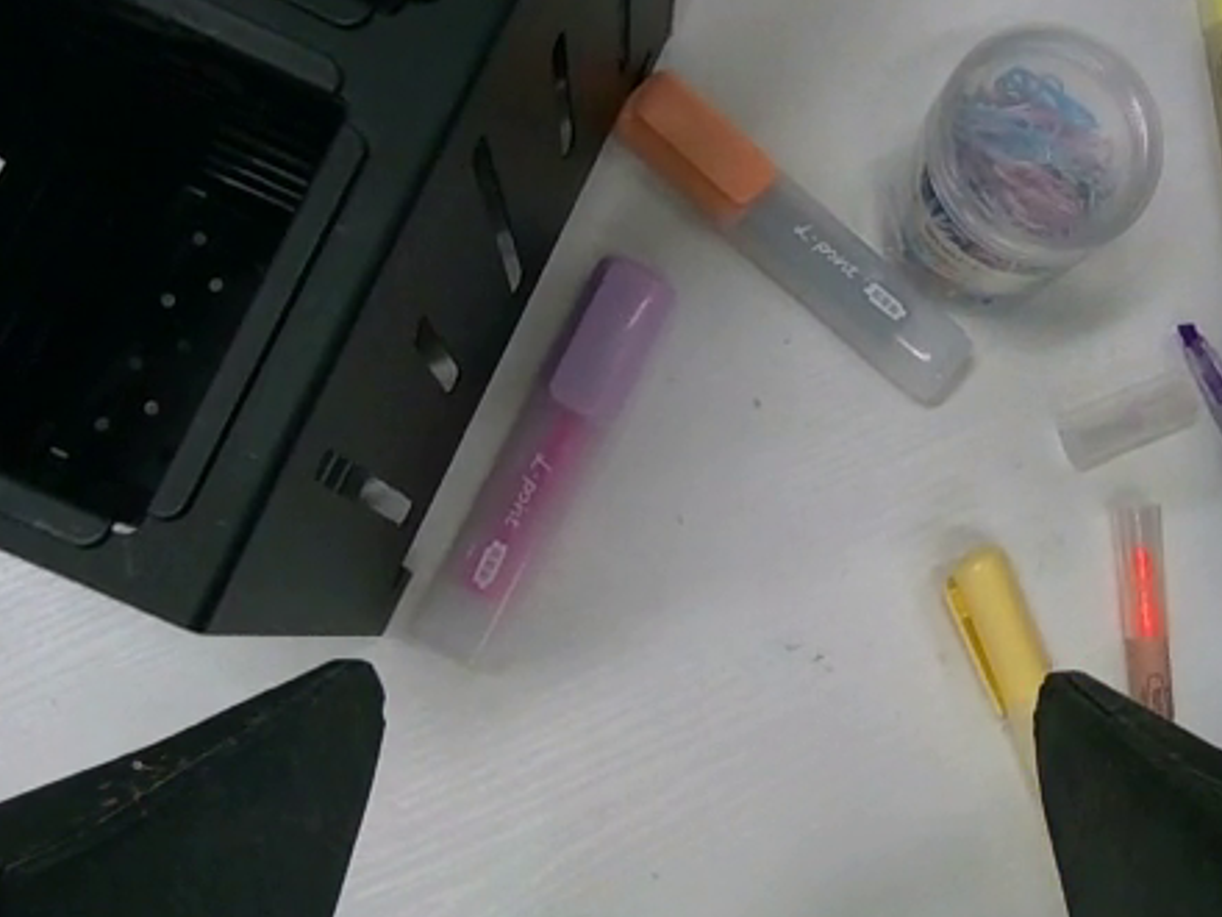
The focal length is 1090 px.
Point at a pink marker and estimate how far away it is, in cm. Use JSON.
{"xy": [620, 318], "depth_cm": 28.8}
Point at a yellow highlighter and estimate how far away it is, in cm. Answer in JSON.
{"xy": [984, 596], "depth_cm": 29.0}
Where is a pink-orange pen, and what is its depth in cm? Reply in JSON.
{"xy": [1137, 521], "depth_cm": 31.4}
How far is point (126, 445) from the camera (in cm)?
26.5
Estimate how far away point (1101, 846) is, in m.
0.123
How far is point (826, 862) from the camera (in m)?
0.298
